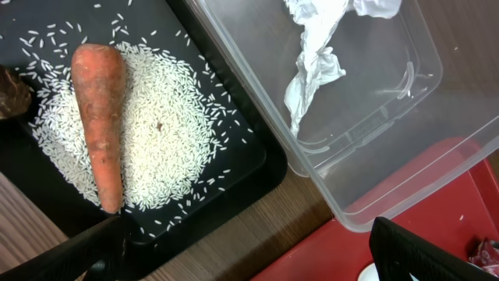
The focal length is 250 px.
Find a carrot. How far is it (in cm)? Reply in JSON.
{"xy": [97, 63], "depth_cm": 18.4}
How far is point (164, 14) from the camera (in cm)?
21.8
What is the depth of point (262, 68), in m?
0.239
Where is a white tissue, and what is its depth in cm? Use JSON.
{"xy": [317, 14], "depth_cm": 20.3}
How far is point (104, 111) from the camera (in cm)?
19.7
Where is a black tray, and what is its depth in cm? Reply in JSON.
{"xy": [255, 159], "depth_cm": 25.6}
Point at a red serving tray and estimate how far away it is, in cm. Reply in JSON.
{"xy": [453, 218], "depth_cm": 30.9}
